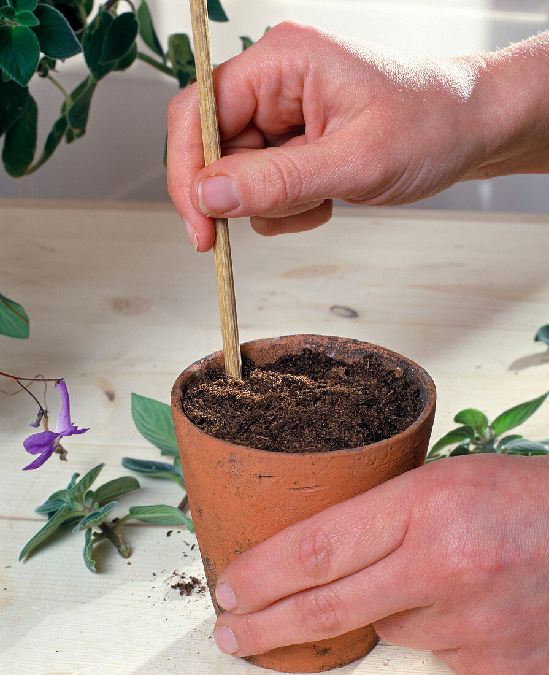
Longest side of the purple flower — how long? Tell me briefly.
Looks like 3.3 centimeters.
